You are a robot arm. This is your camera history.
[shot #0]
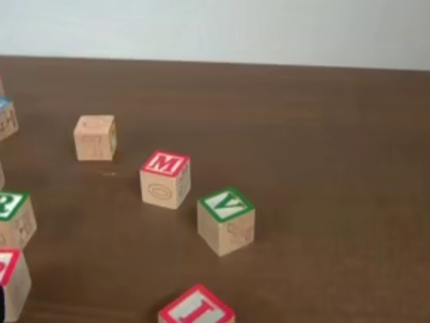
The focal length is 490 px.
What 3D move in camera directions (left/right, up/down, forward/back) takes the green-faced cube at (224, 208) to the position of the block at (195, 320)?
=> 16 millimetres to the left, then 44 millimetres down, then 80 millimetres back
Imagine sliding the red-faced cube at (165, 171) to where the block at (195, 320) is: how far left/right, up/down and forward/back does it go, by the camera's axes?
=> 30 millimetres to the right, then 66 millimetres down, then 116 millimetres back
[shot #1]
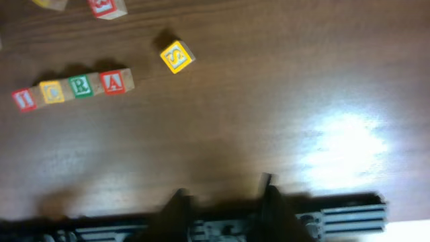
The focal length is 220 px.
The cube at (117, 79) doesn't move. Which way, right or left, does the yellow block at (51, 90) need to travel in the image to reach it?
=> Right
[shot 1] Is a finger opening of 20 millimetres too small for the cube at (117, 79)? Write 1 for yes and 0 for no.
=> 1
